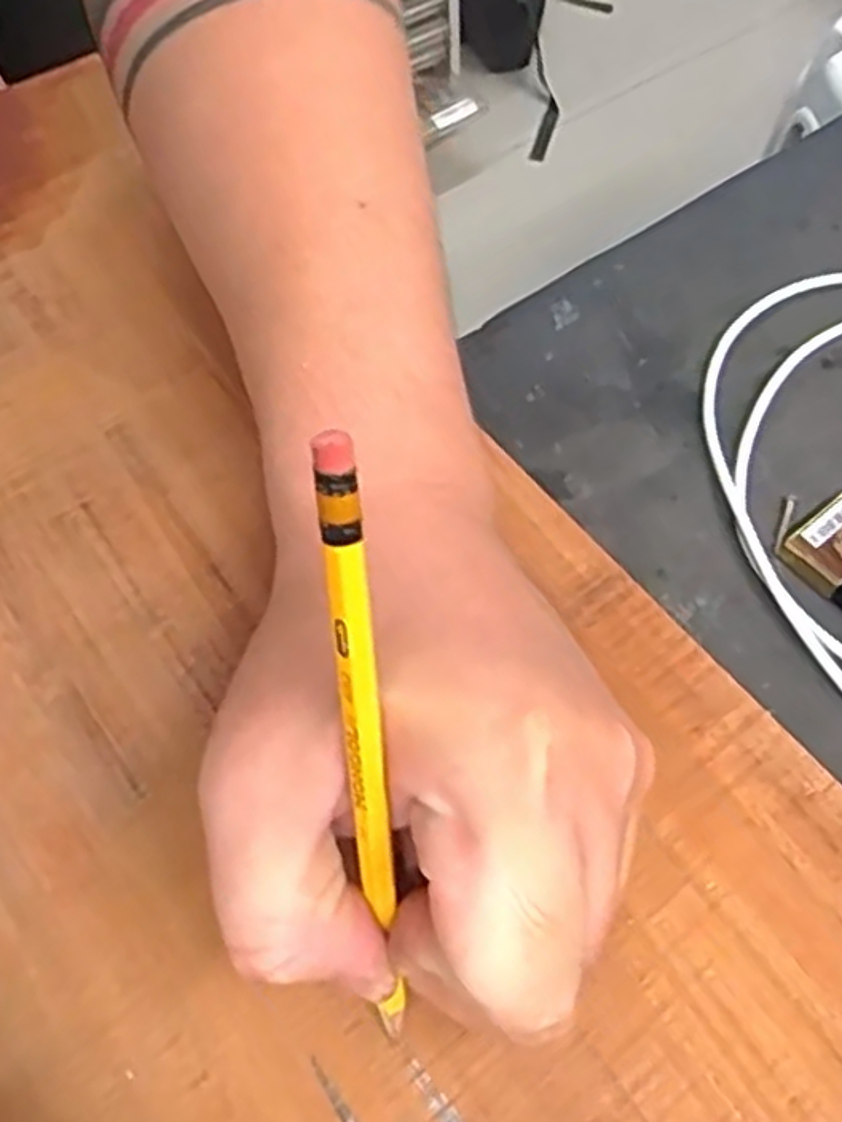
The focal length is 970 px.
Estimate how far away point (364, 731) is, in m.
0.193
